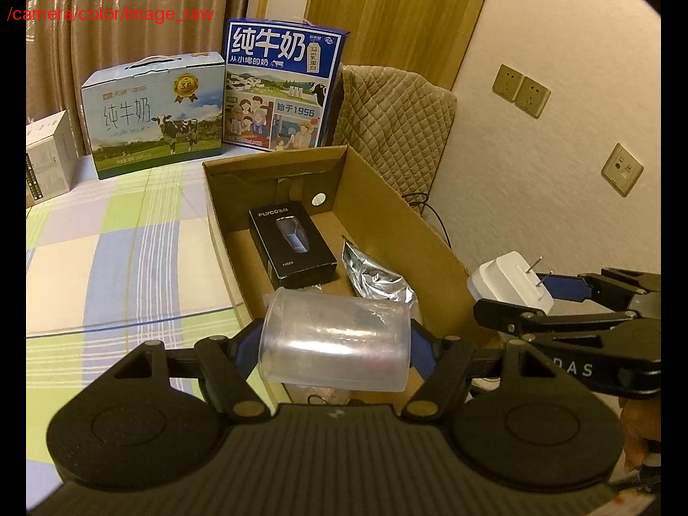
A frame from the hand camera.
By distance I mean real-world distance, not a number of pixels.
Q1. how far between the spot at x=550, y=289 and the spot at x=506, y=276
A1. 60 mm

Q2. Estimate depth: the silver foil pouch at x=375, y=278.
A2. 354 mm

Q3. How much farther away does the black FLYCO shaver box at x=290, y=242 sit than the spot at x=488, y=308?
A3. 207 mm

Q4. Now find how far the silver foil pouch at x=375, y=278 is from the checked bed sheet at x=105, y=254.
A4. 390 mm

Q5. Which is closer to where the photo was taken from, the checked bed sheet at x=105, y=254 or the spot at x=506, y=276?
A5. The spot at x=506, y=276

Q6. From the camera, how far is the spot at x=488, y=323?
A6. 169 mm

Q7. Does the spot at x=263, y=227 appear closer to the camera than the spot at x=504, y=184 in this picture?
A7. Yes

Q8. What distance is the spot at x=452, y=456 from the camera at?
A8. 44 mm

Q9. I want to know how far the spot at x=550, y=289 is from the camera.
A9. 187 mm

